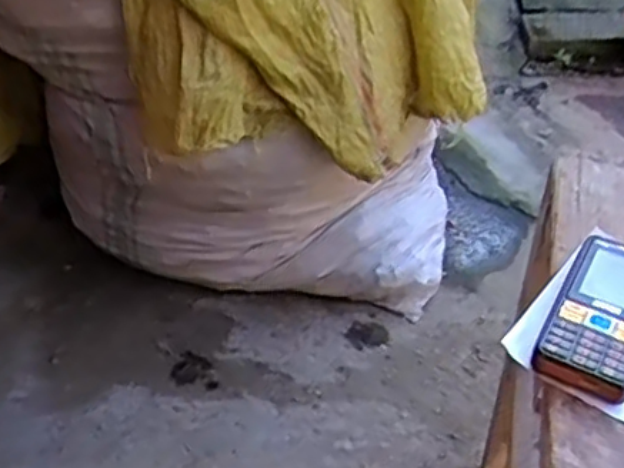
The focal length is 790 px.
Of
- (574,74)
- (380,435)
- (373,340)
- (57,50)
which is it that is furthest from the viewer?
(574,74)

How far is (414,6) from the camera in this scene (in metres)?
0.857

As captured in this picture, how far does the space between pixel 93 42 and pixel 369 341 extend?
0.524 m

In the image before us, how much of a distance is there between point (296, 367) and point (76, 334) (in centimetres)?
30.8

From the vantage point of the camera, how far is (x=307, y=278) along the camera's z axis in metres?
1.092

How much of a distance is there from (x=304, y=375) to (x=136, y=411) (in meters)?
0.218

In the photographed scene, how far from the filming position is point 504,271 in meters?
1.148

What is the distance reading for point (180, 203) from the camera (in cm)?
101.0

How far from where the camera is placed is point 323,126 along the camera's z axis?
849mm

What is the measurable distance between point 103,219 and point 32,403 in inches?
10.11

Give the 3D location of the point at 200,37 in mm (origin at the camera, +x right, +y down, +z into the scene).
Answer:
(-103, -182, 736)

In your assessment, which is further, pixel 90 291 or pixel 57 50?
pixel 90 291

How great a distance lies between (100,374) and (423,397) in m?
0.421

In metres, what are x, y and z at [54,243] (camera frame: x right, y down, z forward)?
(-0.393, 0.014, 1.210)

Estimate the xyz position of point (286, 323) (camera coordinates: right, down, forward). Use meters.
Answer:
(-0.036, 0.124, 1.098)

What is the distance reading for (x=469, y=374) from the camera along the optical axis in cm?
101.8

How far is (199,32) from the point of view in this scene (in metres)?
0.732

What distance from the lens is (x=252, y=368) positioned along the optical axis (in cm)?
104.7

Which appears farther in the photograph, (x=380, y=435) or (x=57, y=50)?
(x=380, y=435)

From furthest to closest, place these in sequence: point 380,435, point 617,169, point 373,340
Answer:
point 373,340, point 380,435, point 617,169

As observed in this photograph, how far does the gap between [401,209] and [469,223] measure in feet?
0.527

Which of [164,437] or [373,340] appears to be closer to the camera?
[164,437]

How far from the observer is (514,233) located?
118.8 cm
